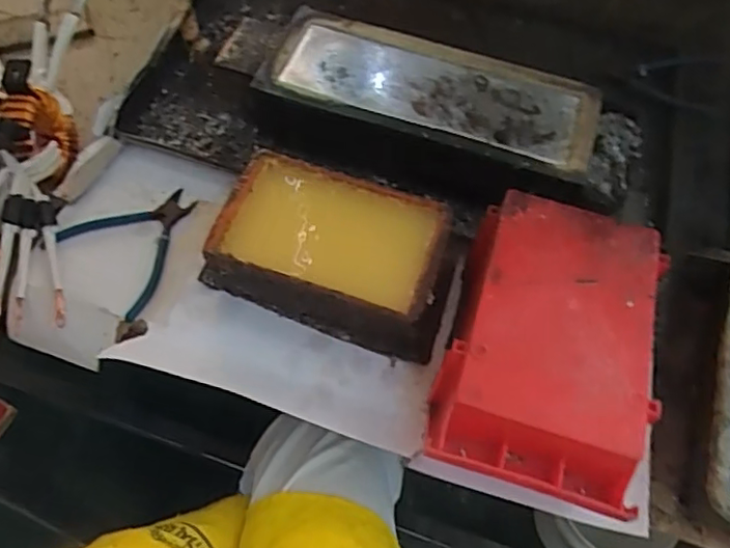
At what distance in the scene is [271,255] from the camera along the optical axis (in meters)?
0.670

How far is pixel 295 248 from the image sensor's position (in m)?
0.661

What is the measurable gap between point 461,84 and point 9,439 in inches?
40.07

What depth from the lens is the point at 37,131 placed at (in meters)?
0.658

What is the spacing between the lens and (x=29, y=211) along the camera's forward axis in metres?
0.626

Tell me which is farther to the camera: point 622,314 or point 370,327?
point 370,327

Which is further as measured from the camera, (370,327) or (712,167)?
(712,167)

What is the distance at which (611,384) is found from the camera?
1.550 feet

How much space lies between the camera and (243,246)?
674 mm

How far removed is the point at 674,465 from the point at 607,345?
16.8 cm

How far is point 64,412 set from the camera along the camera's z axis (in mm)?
1194

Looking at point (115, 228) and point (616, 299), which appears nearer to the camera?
point (616, 299)

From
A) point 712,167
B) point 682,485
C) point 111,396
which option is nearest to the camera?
point 682,485

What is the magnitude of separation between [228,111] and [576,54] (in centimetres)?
50.7

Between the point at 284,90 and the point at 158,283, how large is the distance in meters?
0.231

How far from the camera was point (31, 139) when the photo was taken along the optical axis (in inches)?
25.25

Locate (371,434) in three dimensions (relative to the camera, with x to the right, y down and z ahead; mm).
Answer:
(6, 134, 535)

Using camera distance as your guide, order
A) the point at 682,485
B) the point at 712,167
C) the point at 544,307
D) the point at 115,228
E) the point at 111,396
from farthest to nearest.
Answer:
1. the point at 111,396
2. the point at 712,167
3. the point at 115,228
4. the point at 682,485
5. the point at 544,307

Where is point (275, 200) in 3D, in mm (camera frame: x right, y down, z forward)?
(-90, -74, 643)

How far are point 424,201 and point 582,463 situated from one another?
27.4 cm

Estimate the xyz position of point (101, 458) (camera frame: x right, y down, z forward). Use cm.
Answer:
(-49.1, 34.3, 118.8)

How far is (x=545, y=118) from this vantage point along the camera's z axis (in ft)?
2.178

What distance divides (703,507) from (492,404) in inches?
9.59
